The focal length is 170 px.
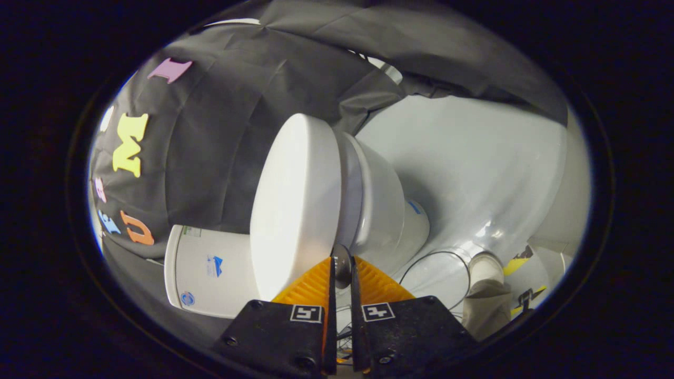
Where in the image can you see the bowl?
[382, 202]

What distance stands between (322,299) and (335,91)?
969 millimetres

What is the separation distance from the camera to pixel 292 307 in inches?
2.49

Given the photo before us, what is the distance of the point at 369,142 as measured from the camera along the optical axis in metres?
0.757

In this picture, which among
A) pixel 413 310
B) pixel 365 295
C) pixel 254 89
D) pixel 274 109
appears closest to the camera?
pixel 413 310

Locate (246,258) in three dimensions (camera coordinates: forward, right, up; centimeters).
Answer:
(43.6, -30.2, -24.3)

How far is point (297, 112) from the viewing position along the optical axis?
80.6 centimetres

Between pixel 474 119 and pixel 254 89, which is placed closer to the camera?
pixel 474 119

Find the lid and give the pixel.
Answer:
(295, 205)

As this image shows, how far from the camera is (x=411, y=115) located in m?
0.603

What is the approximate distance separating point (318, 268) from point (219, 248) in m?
0.497

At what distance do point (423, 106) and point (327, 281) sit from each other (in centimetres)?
75.2

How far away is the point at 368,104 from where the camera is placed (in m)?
0.789

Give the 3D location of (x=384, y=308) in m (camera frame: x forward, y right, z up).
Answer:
(0.062, 0.021, -0.066)

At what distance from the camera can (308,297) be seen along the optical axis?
3.19 inches

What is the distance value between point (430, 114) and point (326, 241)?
66.9 cm

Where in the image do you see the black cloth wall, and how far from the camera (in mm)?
[210,131], 612 mm

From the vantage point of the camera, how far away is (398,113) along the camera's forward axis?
0.656m

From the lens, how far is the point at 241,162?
818 mm

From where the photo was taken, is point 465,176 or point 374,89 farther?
point 374,89
